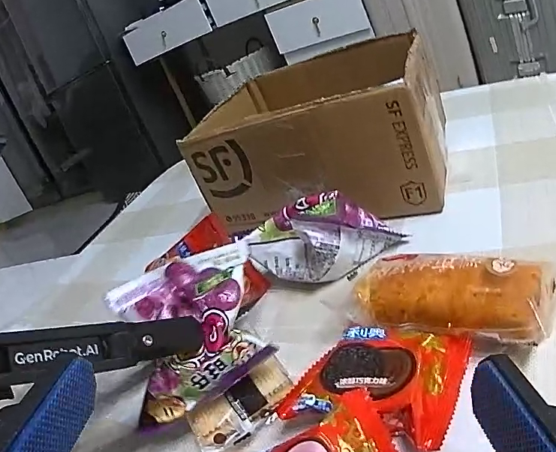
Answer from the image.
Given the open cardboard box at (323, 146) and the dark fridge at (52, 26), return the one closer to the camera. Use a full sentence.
Between the open cardboard box at (323, 146) and the dark fridge at (52, 26), the lens is nearest to the open cardboard box.
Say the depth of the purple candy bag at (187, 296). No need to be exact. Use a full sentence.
The purple candy bag at (187, 296) appears at a camera distance of 26 cm.
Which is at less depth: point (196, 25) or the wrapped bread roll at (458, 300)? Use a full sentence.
Of point (196, 25) and the wrapped bread roll at (458, 300), the camera is closer to the wrapped bread roll at (458, 300).
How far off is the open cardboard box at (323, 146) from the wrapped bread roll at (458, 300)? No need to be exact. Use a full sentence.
The estimated distance from the open cardboard box at (323, 146) to the wrapped bread roll at (458, 300) is 16 cm.
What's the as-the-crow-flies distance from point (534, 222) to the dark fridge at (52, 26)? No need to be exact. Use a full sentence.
A string stretched from point (534, 222) to the dark fridge at (52, 26) would measure 233 cm.
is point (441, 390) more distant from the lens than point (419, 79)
No.
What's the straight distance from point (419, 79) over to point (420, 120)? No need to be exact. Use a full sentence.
Going straight from point (419, 79) to point (420, 120) covers 5 cm.
